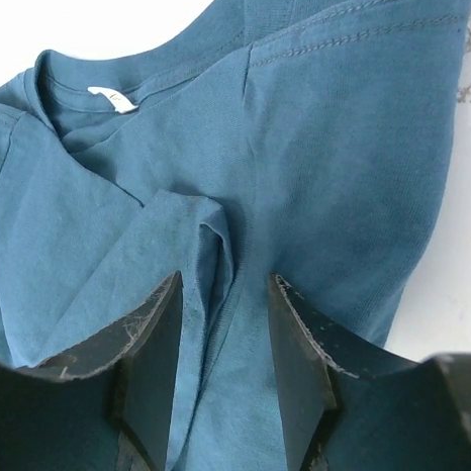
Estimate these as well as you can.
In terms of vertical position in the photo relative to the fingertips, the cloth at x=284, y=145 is further up.
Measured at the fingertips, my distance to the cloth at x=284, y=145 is 2 in.
